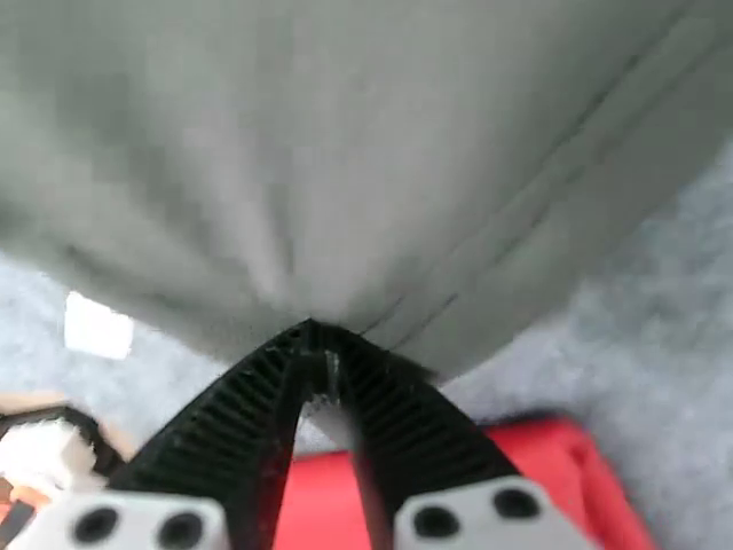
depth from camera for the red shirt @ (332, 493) 17.7 centimetres.
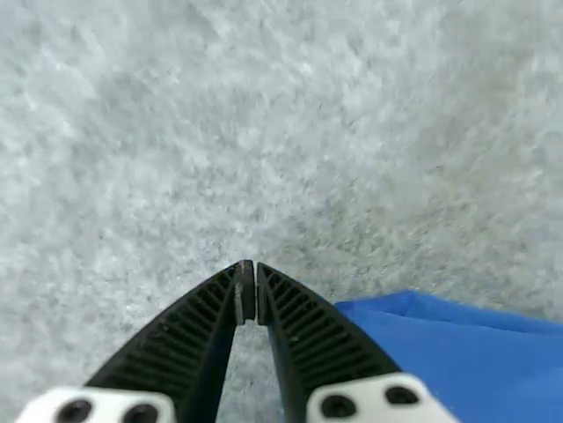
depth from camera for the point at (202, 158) 13.9 centimetres.
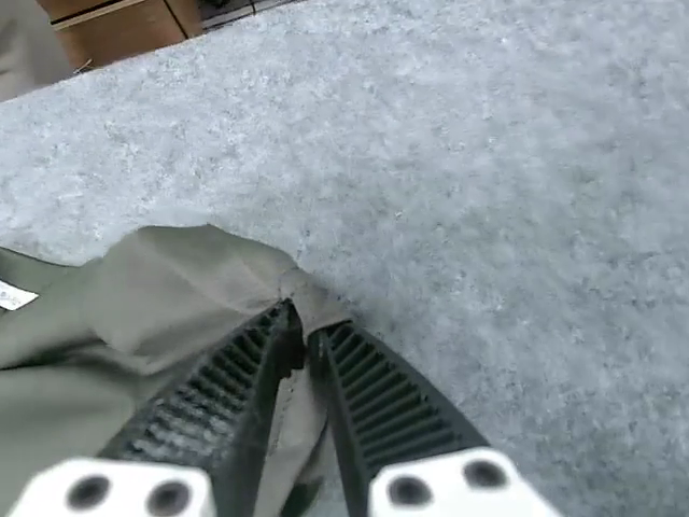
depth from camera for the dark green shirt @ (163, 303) 15.7 centimetres.
